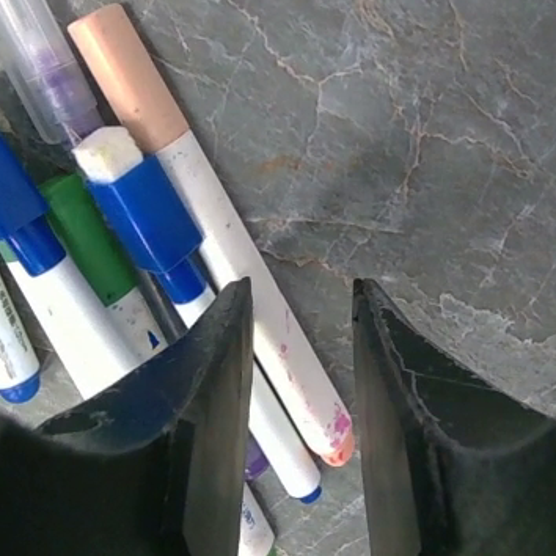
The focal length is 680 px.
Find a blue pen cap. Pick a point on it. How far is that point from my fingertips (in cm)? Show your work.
Where the fingertips would meet: at (303, 292), depth ≈ 15.0 cm
Blue pen cap: at (140, 204), depth ≈ 13.7 cm
Forward = object depth - fingertip depth = 13.7 - 15.0 = -1.3 cm
Right of the fingertips ≈ -3.3 cm
Down from the fingertips ≈ -1.9 cm
Distance = √(forward² + right² + down²) = √((-1.3)² + (-3.3)² + (-1.9)²) = 4.0 cm
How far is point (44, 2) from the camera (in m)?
0.14
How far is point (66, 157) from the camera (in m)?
0.15
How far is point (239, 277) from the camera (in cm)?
15.3
